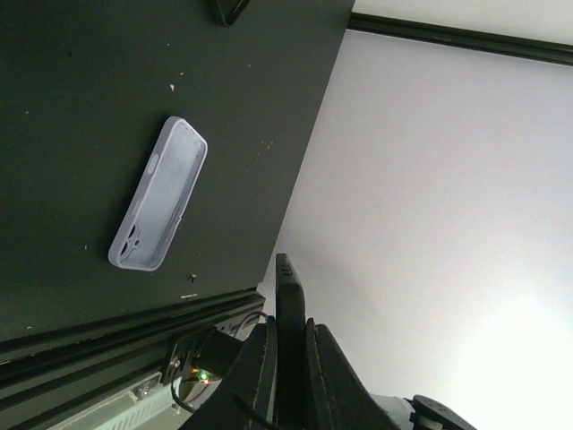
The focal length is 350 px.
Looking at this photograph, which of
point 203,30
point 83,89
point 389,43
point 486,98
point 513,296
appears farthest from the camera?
point 389,43

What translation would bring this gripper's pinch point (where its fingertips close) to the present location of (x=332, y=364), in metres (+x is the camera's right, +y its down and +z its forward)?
(0.008, -0.005, -0.029)

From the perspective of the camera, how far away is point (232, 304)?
2.187ft

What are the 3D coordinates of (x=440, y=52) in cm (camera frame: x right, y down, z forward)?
(36.5, -39.4, 82.9)

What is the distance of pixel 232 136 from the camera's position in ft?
1.510

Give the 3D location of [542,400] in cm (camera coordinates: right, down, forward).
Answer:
(50.5, 36.2, 69.0)

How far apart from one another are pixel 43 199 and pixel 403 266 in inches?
27.87

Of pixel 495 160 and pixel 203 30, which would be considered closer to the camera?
pixel 203 30

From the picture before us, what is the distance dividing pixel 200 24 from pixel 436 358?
2.475 ft

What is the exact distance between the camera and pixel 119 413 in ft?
1.327

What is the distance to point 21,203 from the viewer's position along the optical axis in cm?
22.5

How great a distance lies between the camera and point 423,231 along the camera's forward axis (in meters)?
0.789

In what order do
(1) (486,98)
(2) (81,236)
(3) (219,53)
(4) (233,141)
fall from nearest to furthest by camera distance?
1. (2) (81,236)
2. (3) (219,53)
3. (4) (233,141)
4. (1) (486,98)

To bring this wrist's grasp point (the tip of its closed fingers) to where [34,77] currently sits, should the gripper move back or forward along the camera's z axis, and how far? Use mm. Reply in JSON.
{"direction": "forward", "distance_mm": 114}

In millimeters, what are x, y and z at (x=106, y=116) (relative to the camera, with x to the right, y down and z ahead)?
(-138, -77, 265)

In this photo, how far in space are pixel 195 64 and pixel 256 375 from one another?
13.62 inches

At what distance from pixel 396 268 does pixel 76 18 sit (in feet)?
2.384

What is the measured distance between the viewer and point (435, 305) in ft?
2.501

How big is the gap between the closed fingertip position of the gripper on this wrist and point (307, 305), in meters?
0.759

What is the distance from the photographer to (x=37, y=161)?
0.227 m

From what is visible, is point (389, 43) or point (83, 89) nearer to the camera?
point (83, 89)

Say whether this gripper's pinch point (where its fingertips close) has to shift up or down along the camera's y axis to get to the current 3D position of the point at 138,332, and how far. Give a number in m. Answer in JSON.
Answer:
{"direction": "down", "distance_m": 0.098}

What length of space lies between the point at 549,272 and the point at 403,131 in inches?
16.87

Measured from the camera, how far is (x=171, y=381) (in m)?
0.492

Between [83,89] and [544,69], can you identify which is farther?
[544,69]

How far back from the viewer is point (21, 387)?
0.871ft

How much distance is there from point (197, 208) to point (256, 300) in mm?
400
